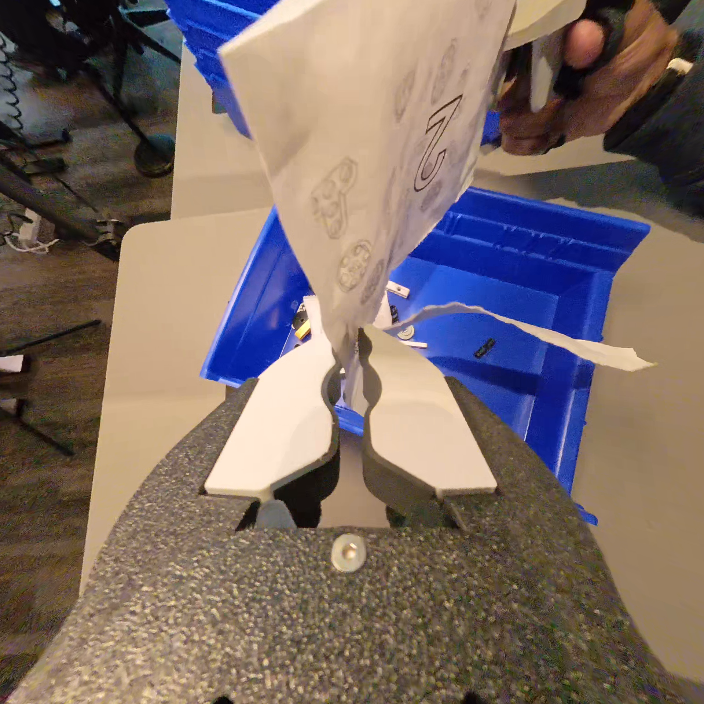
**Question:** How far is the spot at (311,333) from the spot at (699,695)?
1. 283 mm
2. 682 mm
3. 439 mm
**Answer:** 3.

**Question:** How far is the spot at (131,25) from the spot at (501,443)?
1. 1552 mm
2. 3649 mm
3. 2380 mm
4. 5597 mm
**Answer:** 3.

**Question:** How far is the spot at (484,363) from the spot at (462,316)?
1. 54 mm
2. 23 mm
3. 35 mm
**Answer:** 1.

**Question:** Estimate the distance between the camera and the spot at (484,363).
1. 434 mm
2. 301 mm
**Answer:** 2.

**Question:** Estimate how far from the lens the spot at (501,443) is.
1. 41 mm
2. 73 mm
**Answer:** 2.

